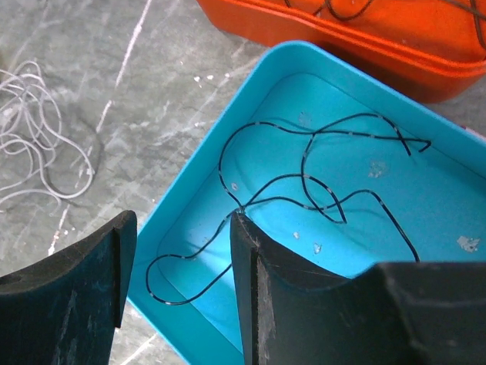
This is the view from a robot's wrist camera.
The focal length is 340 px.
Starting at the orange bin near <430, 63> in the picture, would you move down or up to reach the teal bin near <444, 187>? down
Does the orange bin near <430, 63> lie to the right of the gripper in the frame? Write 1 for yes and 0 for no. 1
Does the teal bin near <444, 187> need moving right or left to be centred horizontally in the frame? left
